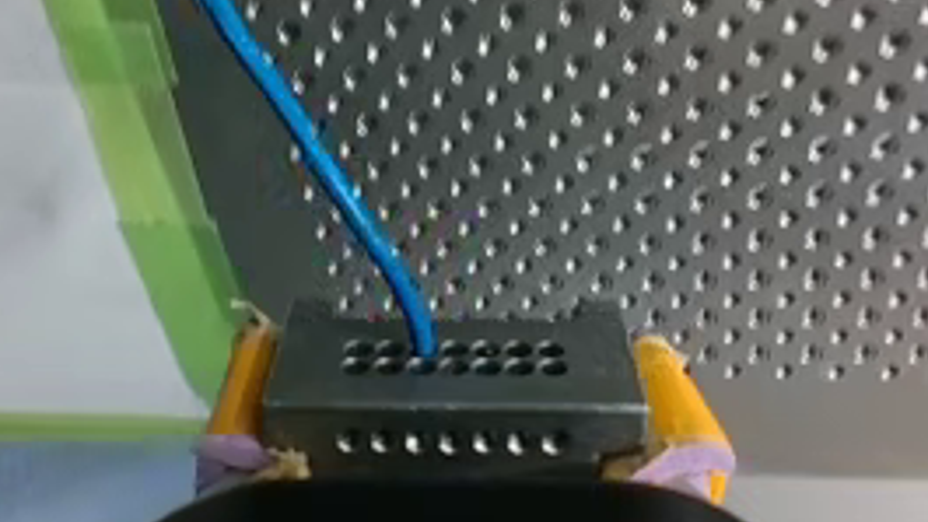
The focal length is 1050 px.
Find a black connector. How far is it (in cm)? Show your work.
Pixel: (449, 383)
Endpoints: (264, 388), (639, 388)
Apparent size = 639 − 264 = 375 px
Actual size ≈ 4.1 cm
Depth = focal length × actual size / apparent size = 1050 × 4.1 / 375 = 11.5 cm
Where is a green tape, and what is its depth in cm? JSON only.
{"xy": [110, 92], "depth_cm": 40.4}
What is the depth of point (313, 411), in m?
0.113
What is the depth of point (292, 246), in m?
0.439
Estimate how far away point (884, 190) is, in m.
0.378
